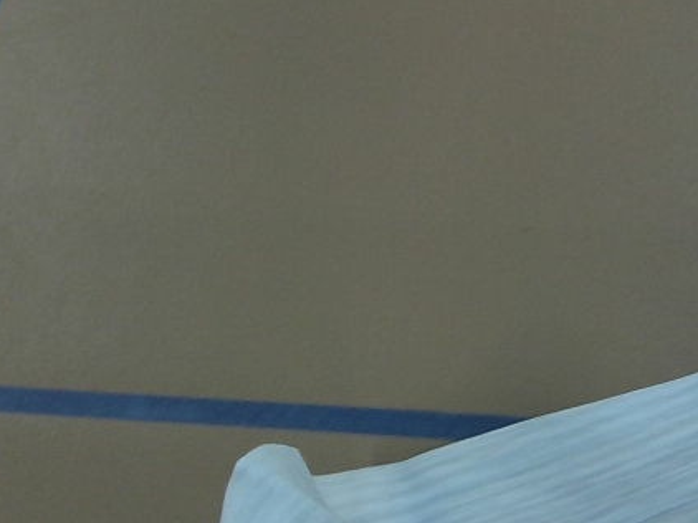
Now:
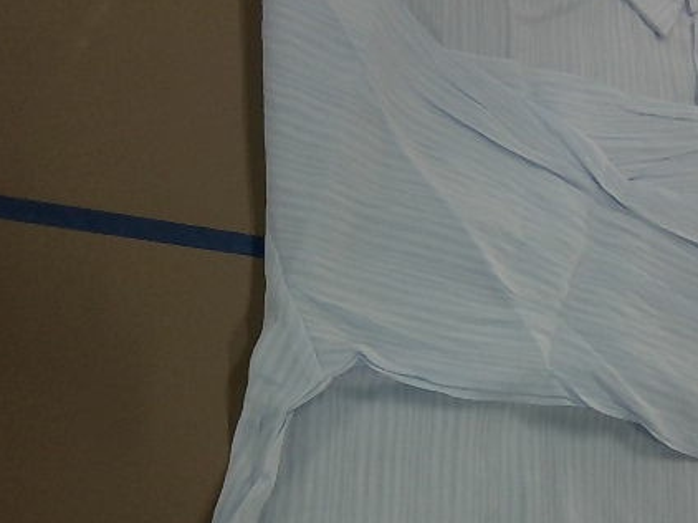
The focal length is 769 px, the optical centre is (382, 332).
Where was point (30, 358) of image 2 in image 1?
out of view
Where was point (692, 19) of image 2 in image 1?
out of view
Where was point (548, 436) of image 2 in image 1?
out of view
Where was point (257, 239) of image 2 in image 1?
out of view
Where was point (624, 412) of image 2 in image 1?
out of view
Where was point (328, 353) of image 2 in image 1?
out of view
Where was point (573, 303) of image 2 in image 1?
out of view
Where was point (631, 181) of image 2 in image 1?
out of view
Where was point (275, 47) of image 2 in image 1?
out of view
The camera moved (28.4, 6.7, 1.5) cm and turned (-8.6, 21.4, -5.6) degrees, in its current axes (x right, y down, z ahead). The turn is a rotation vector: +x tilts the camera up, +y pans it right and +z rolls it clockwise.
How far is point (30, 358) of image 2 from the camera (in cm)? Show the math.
Match in image 1: out of view, so can't triangulate
Estimated depth ≈ 29.7 cm
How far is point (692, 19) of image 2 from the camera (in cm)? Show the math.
Match in image 1: out of view, so can't triangulate
Estimated depth ≈ 45.1 cm
